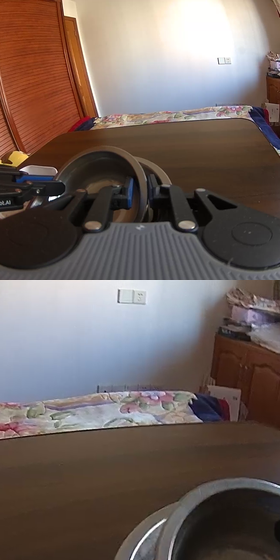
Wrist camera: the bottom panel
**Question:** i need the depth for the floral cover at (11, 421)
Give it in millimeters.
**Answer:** Somewhere near 1171 mm.

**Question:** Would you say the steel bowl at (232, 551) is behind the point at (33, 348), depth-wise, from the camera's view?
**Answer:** No

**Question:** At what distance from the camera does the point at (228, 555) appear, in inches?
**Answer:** Depth: 7.1 in.

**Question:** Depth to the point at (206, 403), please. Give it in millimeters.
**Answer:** That's 1417 mm.

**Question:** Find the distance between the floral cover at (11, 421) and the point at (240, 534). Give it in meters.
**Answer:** I'd say 1.101 m.

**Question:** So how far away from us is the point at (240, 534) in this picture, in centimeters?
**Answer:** Approximately 18.8 cm.

